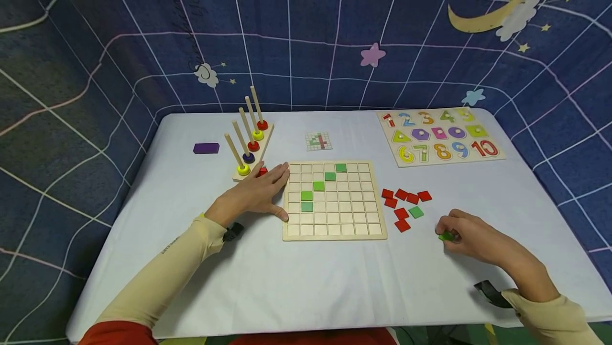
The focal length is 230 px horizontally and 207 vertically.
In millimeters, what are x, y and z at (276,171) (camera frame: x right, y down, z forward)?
(-86, -2, 562)

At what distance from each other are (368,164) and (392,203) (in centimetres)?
12.6

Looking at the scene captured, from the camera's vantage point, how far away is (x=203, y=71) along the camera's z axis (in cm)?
61.1

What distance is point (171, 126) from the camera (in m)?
0.681

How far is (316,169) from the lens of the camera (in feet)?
1.935

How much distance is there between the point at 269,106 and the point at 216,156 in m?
0.244

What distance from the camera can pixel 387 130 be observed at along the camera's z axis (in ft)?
2.181

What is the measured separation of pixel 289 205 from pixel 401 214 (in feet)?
0.836

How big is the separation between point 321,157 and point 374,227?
0.777 ft

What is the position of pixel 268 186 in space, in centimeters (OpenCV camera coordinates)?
(-9.2, 3.3, 48.3)

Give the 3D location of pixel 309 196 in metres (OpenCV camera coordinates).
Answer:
(-0.005, 0.062, 0.541)

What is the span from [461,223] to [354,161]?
280 millimetres

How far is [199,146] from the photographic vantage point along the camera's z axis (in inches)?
24.26

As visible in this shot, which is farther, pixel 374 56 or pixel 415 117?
pixel 415 117

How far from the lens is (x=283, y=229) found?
497 mm

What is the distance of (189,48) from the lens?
0.557 m

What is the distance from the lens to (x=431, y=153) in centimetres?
61.9

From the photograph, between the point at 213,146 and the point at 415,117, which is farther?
the point at 415,117

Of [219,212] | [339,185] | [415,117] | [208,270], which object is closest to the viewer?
[219,212]

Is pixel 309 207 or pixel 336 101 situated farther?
pixel 336 101

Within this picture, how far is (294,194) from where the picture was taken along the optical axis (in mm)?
544

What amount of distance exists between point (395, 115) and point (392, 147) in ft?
0.460

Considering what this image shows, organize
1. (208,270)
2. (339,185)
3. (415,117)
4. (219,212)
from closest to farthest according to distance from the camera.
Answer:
(219,212) < (208,270) < (339,185) < (415,117)
